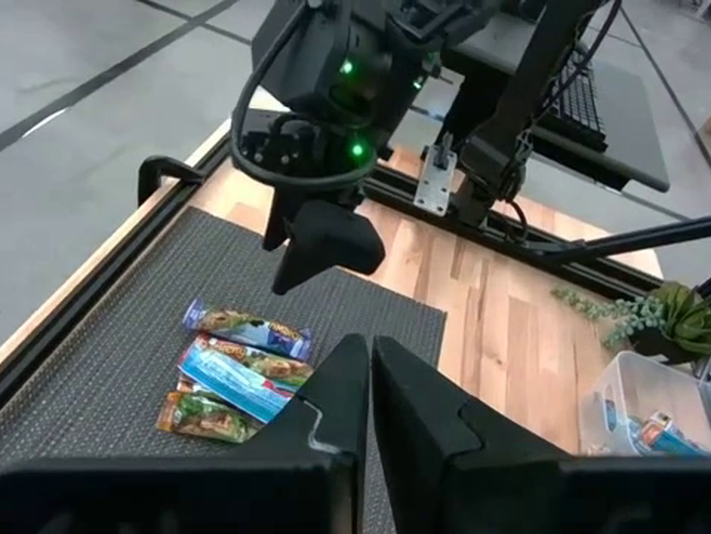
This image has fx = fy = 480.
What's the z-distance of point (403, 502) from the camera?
About 79 mm.
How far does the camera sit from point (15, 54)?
About 2110 mm.
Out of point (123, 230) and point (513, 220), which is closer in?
Point (123, 230).
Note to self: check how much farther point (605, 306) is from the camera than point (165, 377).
About 266 mm.
